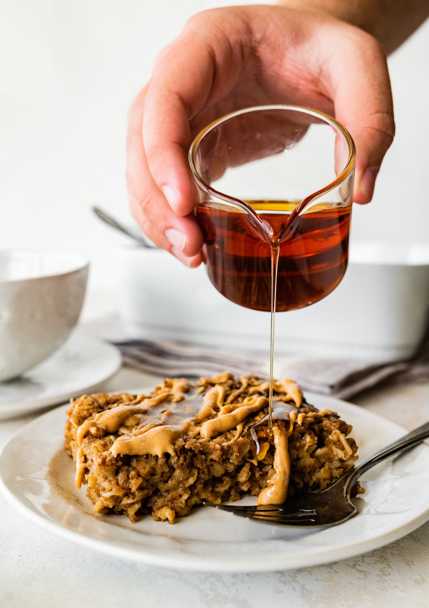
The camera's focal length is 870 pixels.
At what distance from the camera does the gray linen napkin at x=284, y=365 appear, in cm? -> 44.3cm
The length of the slice of baked oatmeal is what, in cm? -> 10.2cm
From where this photo was taken, how far away is the slice of baked oatmeal, in cm? -> 30.2cm
